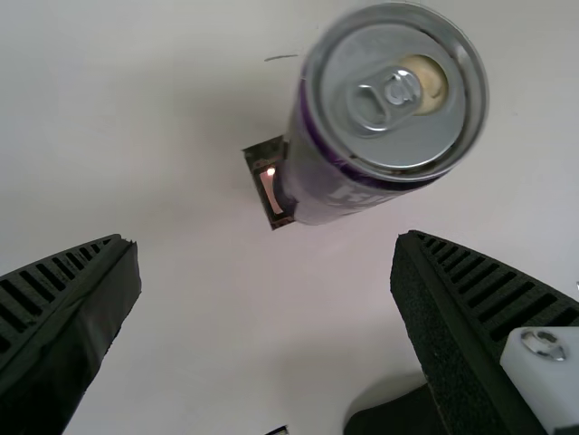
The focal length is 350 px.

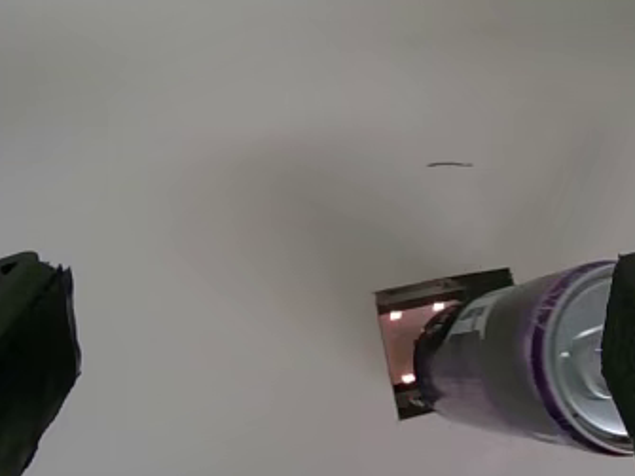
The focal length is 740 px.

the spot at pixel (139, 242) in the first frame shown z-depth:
23.7 cm
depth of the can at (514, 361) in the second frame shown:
22.3 cm
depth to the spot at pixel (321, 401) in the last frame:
34.3 cm
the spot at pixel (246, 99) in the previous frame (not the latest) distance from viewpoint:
25.6 cm
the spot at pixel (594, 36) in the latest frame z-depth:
39.3 cm
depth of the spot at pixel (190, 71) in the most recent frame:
36.0 cm
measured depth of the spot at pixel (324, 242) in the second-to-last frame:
25.2 cm
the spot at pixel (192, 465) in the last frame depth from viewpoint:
33.2 cm
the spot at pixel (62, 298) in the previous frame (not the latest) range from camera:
8.3 cm
